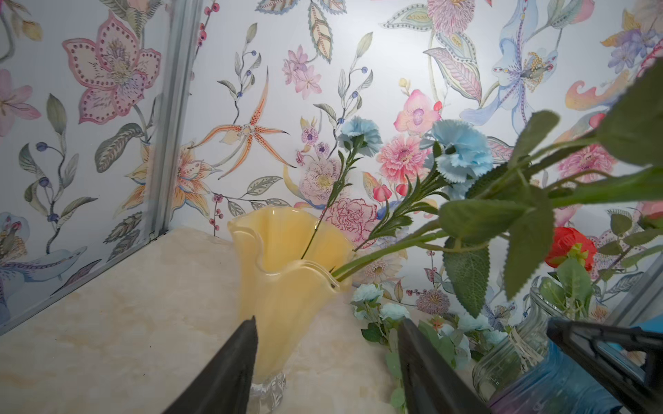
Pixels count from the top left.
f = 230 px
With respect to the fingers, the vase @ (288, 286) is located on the left.
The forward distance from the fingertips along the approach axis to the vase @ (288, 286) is 10 centimeters.
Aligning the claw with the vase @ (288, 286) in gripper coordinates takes 4 centimeters to the left and 8 centimeters down.
